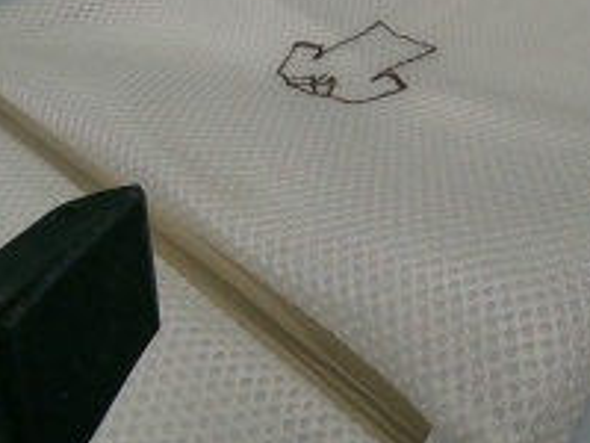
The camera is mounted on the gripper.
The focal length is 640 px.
Operator: The spot at (16, 255) — depth?
Robot: 7.8 cm
Operator: How far away from the viewer does the spot at (78, 385) sit?
Robot: 7.9 cm
Operator: Next, the distance between the spot at (449, 54) and the spot at (553, 140).
Robot: 7.0 cm
Operator: Please verify whether the lens is less than 9 cm from the spot at (553, 140). Return a boolean.
Robot: false
Operator: Estimate the true distance between the spot at (387, 258) and the spot at (78, 385).
Robot: 9.8 cm
Operator: Seen from the camera, which is farther off, the spot at (449, 54) or the spot at (387, 258)?
Robot: the spot at (449, 54)
